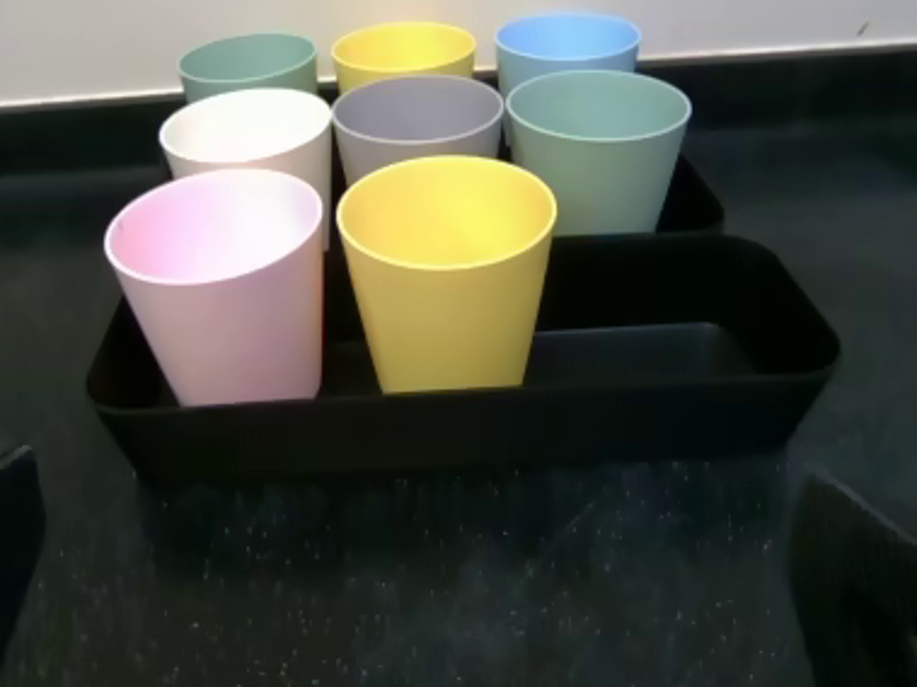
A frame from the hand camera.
Compared with the right side of the image, does the left side show more or less of the pink cup seen at [214, 238]?
1) less 2) more
2

After rotating the image 180 degrees, does the yellow cup seen at [446, 218] appear to the left of the pink cup seen at [214, 238]?
1) yes 2) no
1

Poking the black tray seen at [683, 356] so it moves away from the image's vertical centre line: right or left side?
1) left 2) right
1

